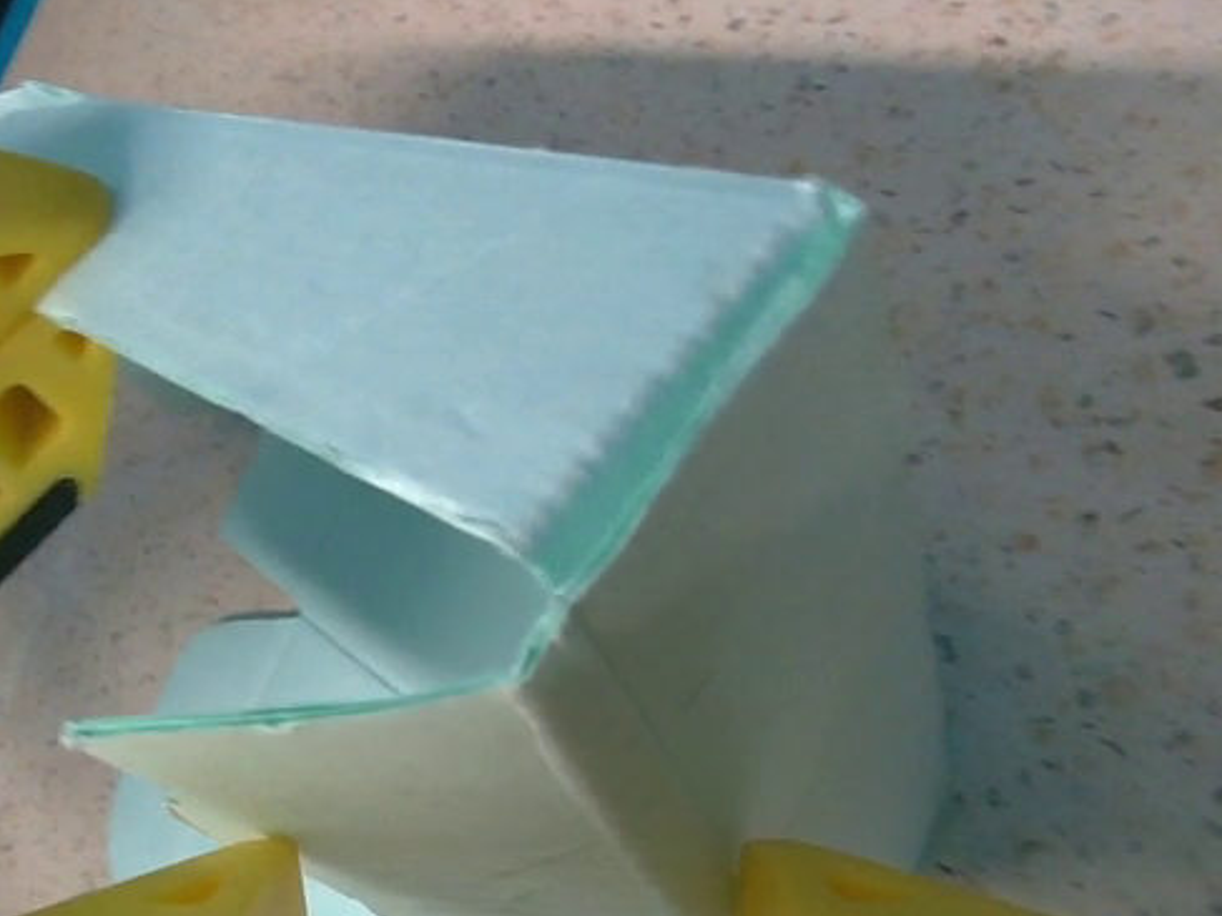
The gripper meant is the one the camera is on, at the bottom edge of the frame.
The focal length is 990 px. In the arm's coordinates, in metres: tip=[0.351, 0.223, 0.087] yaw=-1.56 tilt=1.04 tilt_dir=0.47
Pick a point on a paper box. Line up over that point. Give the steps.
Paper box: pixel (452, 390)
Spot straight below the gripper: (517, 889)
Gap right in the picture ≈ 0.015 m (as if seen from straight overhead; perspective puts the point's pixel left of the landing spot)
Gap up in the picture ≈ 0.036 m
Picture right, in the arm's axes = (cos(yaw), sin(yaw)) = (cos(-1.56), sin(-1.56)) = (0.011, -1.000)
Picture up, in the arm's axes = (-sin(yaw), cos(yaw)) = (1.000, 0.011)
Move = gap right × picture right + gap up × picture up = 0.015 × (0.011, -1.000) + 0.036 × (1.000, 0.011) = (0.036, -0.015) m
Target = tip + move = (0.351, 0.223) + (0.036, -0.015) = (0.387, 0.208) m
Length of the move = √(0.036² + (-0.015)²) = 0.039 m
Lined up before the move (within 0.02 m)? 0.039 ≥ 0.02, so no
